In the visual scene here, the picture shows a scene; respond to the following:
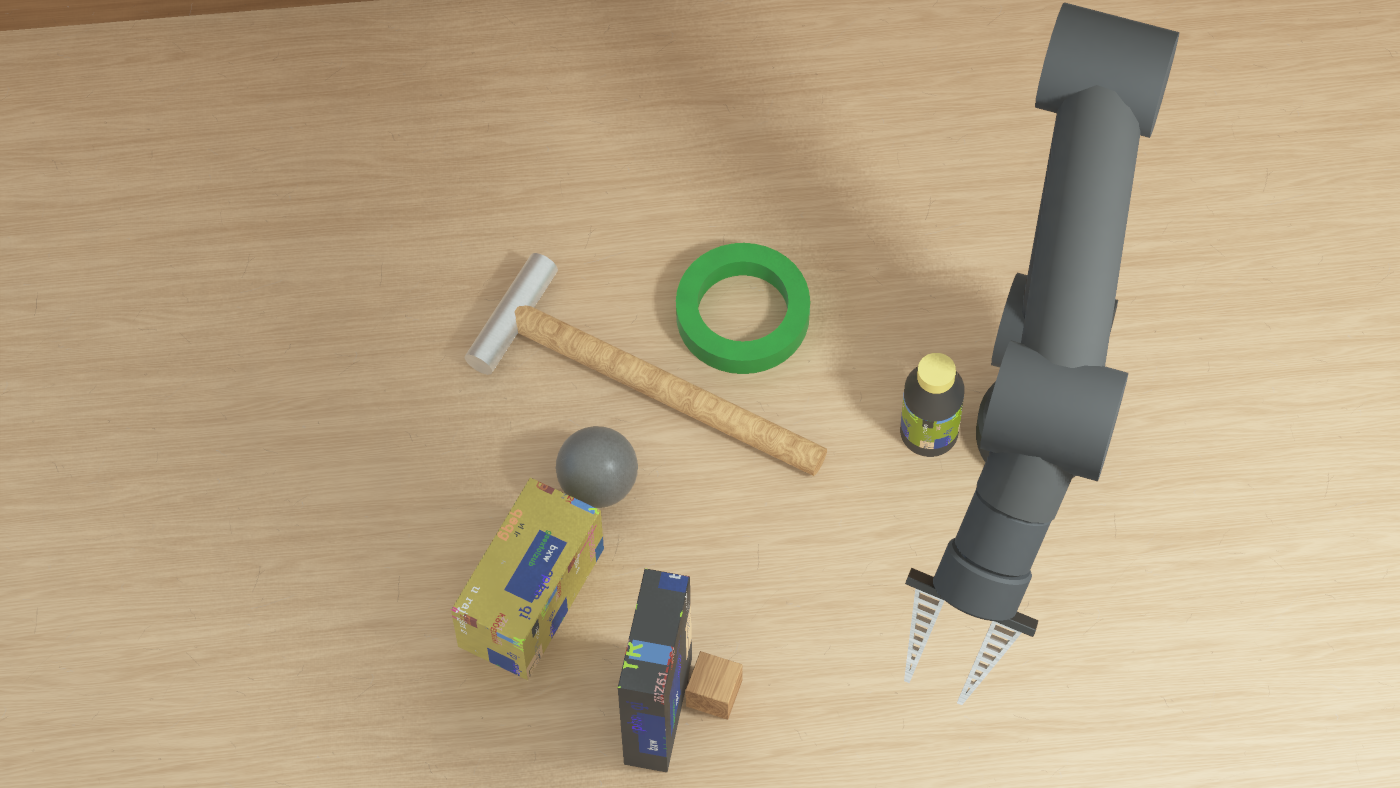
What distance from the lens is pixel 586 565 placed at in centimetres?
260.4

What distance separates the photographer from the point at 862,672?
258.7 centimetres

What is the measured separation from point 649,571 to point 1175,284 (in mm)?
576

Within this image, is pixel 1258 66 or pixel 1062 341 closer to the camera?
pixel 1062 341

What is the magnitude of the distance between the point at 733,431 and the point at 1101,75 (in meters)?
0.592

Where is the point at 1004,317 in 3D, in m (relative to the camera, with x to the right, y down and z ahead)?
(0.233, -0.059, 2.487)

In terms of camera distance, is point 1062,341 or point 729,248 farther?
point 729,248

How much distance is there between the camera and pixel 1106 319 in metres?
2.157

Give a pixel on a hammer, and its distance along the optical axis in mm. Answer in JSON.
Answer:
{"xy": [626, 368], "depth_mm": 2685}

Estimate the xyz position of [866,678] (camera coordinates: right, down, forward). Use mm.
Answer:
(132, 226, 2584)

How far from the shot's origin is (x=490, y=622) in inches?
99.47

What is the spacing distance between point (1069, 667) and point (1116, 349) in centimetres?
29.1

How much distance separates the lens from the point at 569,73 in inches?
112.03

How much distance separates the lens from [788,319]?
8.875 feet

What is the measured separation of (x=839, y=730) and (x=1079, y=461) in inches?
19.93

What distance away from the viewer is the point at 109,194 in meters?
2.793

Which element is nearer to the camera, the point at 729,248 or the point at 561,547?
the point at 561,547

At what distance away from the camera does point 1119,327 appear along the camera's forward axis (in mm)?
2726
